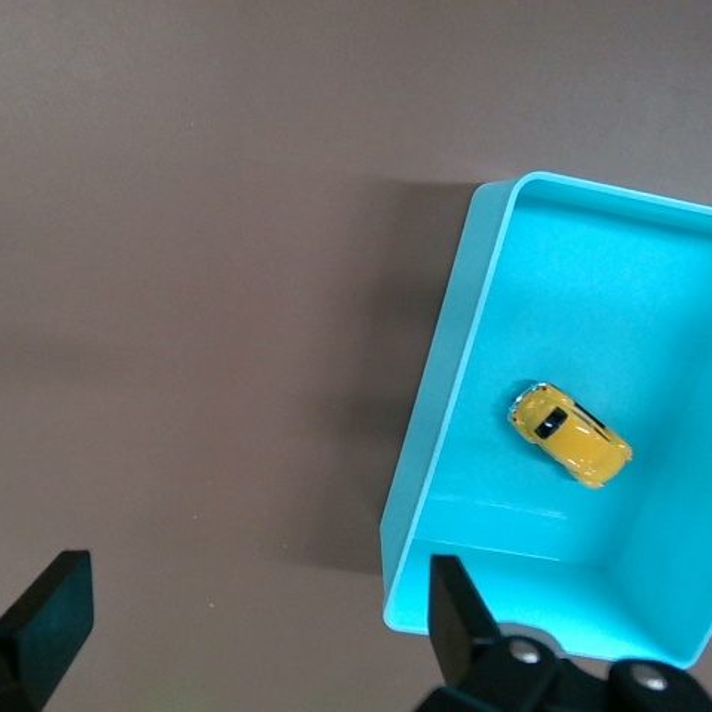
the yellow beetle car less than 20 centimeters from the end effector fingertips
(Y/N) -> N
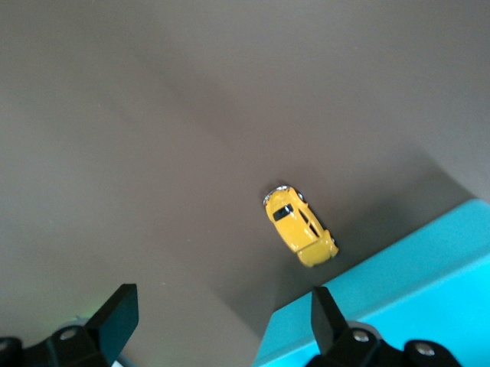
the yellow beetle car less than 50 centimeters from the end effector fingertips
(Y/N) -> Y
